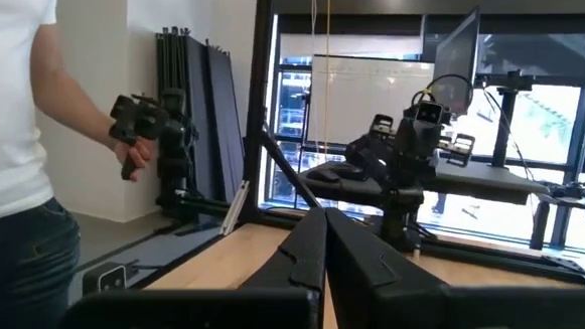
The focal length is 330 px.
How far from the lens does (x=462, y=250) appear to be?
2.413 feet

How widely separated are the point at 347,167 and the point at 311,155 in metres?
2.26

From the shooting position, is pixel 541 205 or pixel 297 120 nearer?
pixel 541 205

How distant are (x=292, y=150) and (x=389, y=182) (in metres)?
2.92

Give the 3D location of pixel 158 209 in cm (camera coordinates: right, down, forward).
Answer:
(-136.2, 46.2, 333.7)

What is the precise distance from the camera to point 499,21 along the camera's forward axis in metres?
3.21

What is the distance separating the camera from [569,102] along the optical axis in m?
3.09

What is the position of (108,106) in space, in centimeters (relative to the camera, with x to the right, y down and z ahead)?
(-157.1, -49.9, 279.1)

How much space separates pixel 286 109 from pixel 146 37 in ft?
5.04

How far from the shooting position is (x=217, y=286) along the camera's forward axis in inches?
20.59

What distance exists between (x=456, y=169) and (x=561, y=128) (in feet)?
9.59

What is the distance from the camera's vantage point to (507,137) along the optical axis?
1.37 m

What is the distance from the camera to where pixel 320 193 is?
112.0 centimetres

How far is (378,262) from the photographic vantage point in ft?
0.22

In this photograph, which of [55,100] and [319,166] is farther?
[319,166]

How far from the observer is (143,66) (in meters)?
2.86

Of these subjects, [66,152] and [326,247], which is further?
[66,152]
